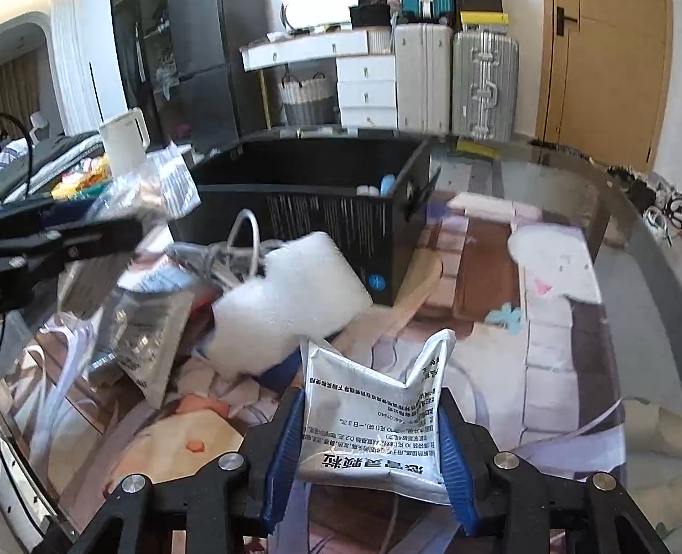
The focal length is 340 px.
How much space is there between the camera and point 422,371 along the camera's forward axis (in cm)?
12.1

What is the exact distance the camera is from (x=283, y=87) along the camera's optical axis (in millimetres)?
1886

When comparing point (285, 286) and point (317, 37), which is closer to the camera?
point (285, 286)

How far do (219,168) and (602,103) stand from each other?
7.892 ft

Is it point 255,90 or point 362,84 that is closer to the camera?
point 362,84

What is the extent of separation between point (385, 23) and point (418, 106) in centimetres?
54.7

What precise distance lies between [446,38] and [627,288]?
5.749 feet

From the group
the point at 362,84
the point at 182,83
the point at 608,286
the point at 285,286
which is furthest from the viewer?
the point at 182,83

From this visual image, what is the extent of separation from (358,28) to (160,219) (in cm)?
195.1

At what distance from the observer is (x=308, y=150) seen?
286 millimetres

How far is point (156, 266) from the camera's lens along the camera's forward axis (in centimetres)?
27.5

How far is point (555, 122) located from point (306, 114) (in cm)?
161.8

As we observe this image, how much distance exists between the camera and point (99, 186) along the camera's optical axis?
0.938 meters

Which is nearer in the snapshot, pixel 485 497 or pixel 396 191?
pixel 485 497

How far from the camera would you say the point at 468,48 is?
1.356m

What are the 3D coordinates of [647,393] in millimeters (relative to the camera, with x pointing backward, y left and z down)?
(-130, -181, 63)

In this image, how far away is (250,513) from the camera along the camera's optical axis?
5.7 centimetres

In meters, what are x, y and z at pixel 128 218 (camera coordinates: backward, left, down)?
(-0.147, 0.108, -0.032)

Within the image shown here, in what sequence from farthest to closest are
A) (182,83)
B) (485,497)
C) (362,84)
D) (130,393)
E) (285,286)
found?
(182,83) > (362,84) > (130,393) > (285,286) > (485,497)

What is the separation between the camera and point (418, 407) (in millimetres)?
114

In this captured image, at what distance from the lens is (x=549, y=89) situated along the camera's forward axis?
5.382ft

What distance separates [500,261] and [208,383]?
0.216 m

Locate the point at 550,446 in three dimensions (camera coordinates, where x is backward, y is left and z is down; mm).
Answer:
(-121, -97, 77)
